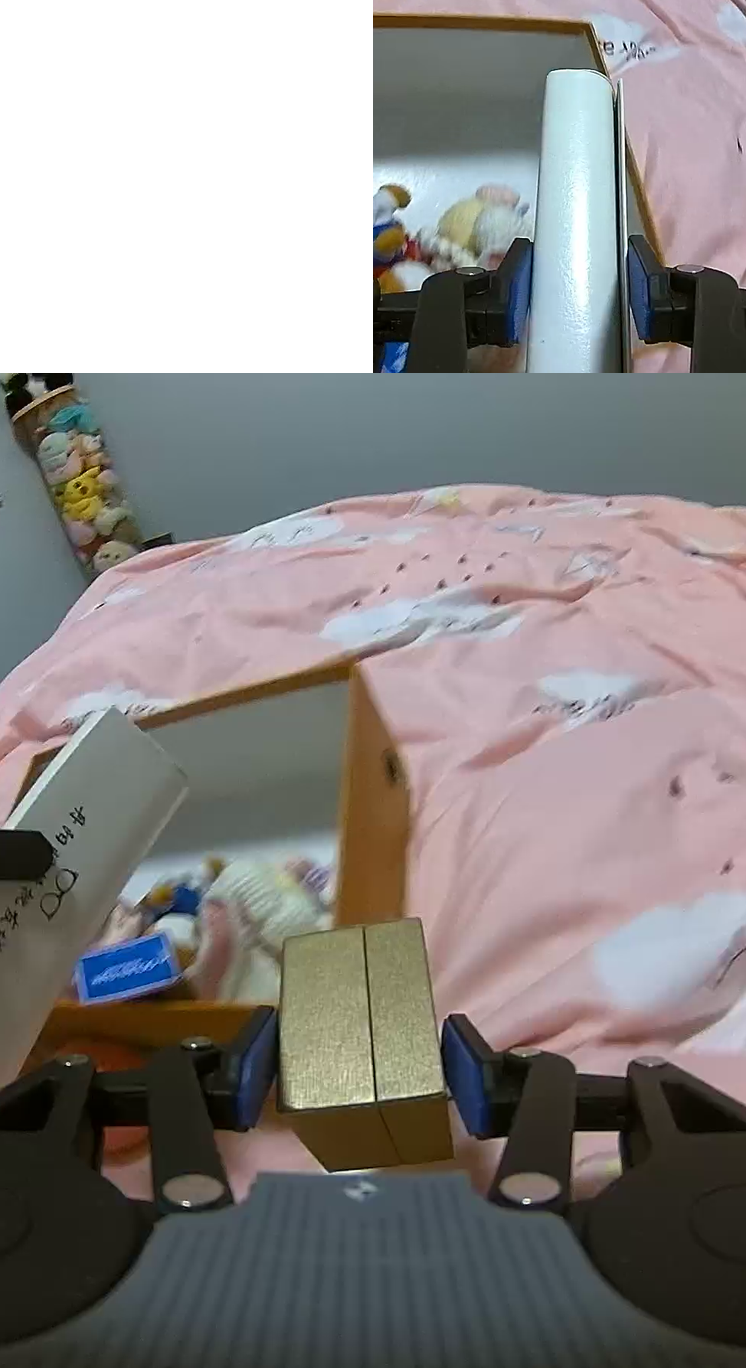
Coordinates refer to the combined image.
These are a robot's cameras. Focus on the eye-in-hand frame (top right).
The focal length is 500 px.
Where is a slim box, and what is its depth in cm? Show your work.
Position in the image: (576, 218)
Opposite edges: (535, 229), (623, 229)
Span in pixels = 623 - 535 = 88 px
Physical span: about 2.5 cm
Depth = focal length * physical span / span in pixels = 500 * 2.5 / 88 = 14.2 cm
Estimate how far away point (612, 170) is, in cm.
15.1
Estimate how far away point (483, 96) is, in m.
0.355
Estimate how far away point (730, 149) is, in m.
0.409
